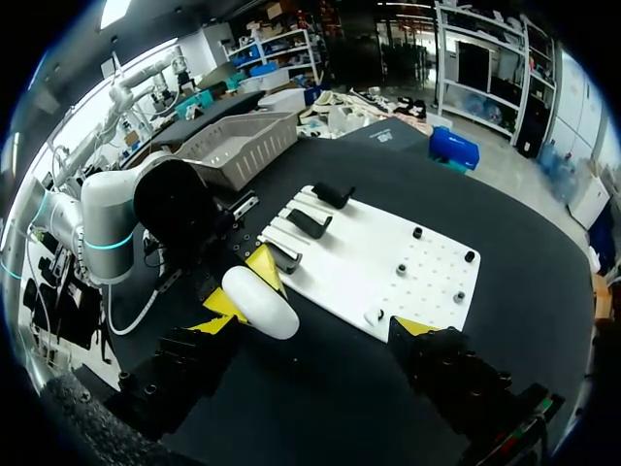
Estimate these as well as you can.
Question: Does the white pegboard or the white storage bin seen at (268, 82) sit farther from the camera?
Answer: Of the pair the white pegboard and the white storage bin seen at (268, 82), the one farther out is the white storage bin.

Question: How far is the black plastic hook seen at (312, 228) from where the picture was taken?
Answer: The camera sees the black plastic hook seen at (312, 228) at a depth of 26.6 cm.

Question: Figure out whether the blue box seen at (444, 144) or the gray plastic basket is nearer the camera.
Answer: Looking at the gray plastic basket and the blue box seen at (444, 144), the camera sits closer to the gray plastic basket.

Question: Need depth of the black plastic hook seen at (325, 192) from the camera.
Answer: The depth at the black plastic hook seen at (325, 192) is 29.3 cm.

